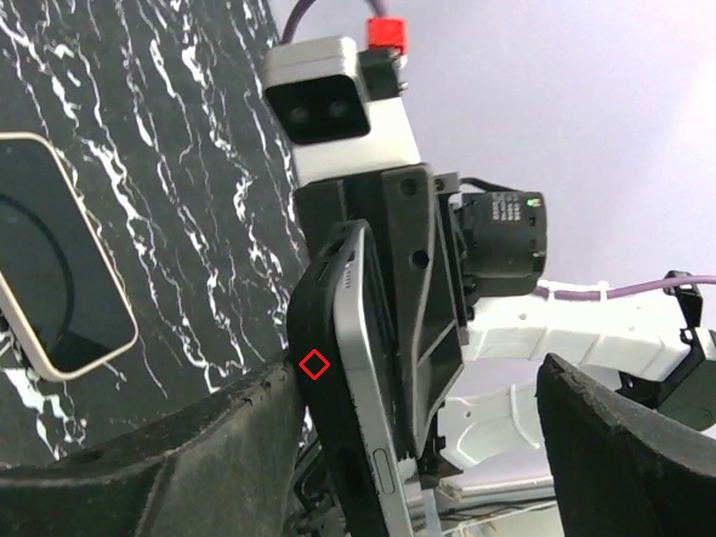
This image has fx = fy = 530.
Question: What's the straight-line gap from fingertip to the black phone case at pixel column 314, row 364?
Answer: 3.1 cm

